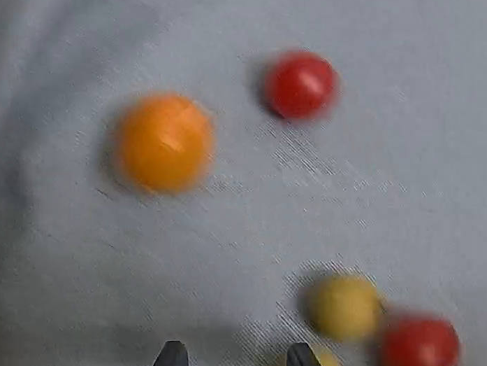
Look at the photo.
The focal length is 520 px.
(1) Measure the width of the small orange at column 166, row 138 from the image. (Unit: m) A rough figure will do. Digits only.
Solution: 0.04
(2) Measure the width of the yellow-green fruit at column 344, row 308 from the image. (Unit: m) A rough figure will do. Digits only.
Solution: 0.03
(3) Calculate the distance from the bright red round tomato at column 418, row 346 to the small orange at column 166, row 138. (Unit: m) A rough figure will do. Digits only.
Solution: 0.12
